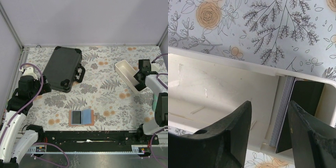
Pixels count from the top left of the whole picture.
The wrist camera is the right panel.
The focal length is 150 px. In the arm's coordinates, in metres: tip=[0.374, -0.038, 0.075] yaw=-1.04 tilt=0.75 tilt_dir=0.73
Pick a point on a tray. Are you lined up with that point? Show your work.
Tray: pixel (173, 80)
Going straight down, the gripper lands at: (278, 91)
Error right in the picture ≈ -0.169 m
Error up in the picture ≈ 0.014 m
Picture right, in the arm's axes = (cos(yaw), sin(yaw)) = (cos(-1.04), sin(-1.04)) = (0.506, -0.862)
Picture up, in the arm's axes = (-sin(yaw), cos(yaw)) = (0.862, 0.506)
Move = error right * picture right + error up * picture up = -0.169 * (0.506, -0.862) + 0.014 * (0.862, 0.506) = (-0.073, 0.153) m
New position = tip + move = (0.374, -0.038) + (-0.073, 0.153) = (0.301, 0.115) m
Distance to move = sqrt((-0.073)^2 + 0.153^2) = 0.170 m
Lined up (within 0.02 m)? 0.170 >= 0.02, so no
